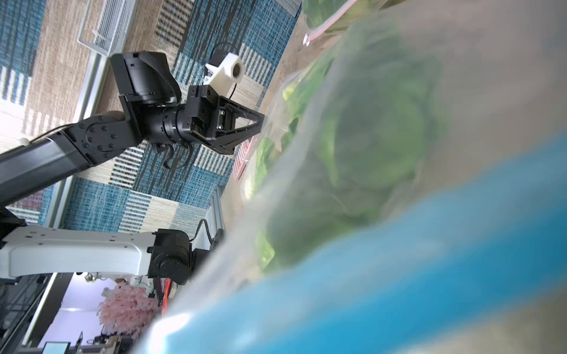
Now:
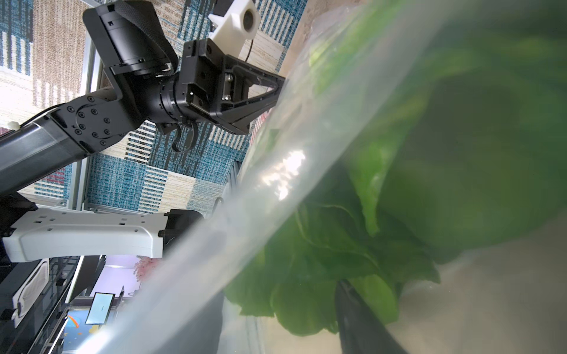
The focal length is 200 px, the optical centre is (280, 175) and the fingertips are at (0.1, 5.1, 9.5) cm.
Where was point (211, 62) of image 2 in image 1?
[209, 101]
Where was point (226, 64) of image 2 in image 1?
[220, 102]
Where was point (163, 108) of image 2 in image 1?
[164, 131]
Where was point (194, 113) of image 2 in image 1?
[192, 137]
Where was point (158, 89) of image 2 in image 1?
[161, 117]
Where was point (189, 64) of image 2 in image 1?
[193, 102]
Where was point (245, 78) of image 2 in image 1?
[233, 112]
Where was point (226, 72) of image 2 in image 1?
[219, 108]
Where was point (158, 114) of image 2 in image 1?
[157, 136]
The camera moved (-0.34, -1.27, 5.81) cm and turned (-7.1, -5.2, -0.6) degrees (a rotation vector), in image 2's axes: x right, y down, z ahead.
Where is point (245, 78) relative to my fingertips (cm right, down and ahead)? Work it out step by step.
Same point in image 1: (233, 112)
Lens distortion: small
With the camera's turn undone = (233, 112) rotated by (7.1, 5.2, 0.6) degrees = (251, 84)
Disparity in x = 251 − 245 = 6 px, too small to triangulate
Depth ≈ 23.2 cm
Right of the camera ≈ -4.1 cm
Down from the camera ≈ -10.6 cm
From the fingertips = (right, down, depth) − fingertips = (-4.1, -10.6, 23.2) − (0.1, 5.1, 9.5) = (-4.2, -15.7, 13.7) cm
Between the fingers? no
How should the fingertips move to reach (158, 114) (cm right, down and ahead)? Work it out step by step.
Same point in image 1: (157, 136)
Lens distortion: small
With the camera's turn undone = (157, 136) rotated by (7.1, 5.2, 0.6) degrees = (178, 111)
Disparity in x = 178 − 158 = 20 px
Pixels from centre = 178 − 280 = -102 px
Depth = (focal length × move right − pixels from centre × move ahead) / disparity = (200 × (-0.34) − (-102) × 5.81) / 20 = (-68 − (-592.62)) / 20 = 524.62 / 20 = 26.2 cm
Right of the camera ≈ -16.0 cm
Down from the camera ≈ -7.4 cm
From the fingertips = (right, down, depth) − fingertips = (-16.0, -7.4, 26.2) − (0.1, 5.1, 9.5) = (-16.1, -12.5, 16.7) cm
Between the fingers? no
